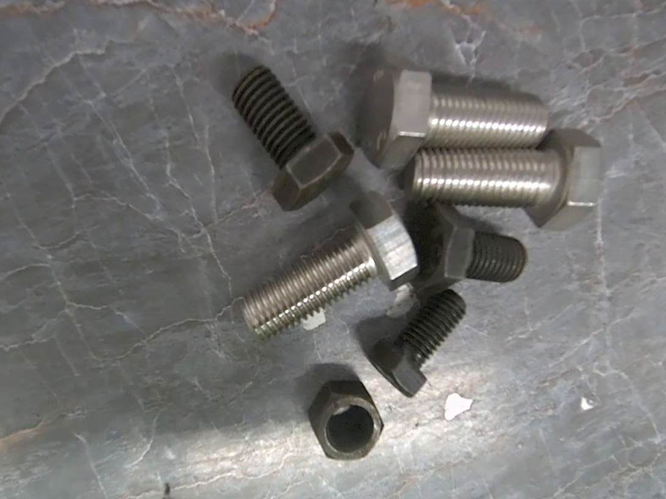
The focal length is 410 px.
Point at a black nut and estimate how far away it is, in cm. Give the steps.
Pixel: (345, 416)
Edges: (315, 433), (374, 405)
Size in pixels = √((374 − 315)² + (433 − 405)²) = 65 px
Actual size ≈ 1.9 cm
Distance = focal length × actual size ÷ size in pixels = 410 × 1.9 ÷ 65 = 12.0 cm
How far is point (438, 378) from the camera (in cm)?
13.6
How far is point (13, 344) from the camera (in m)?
0.12
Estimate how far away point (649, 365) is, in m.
0.14
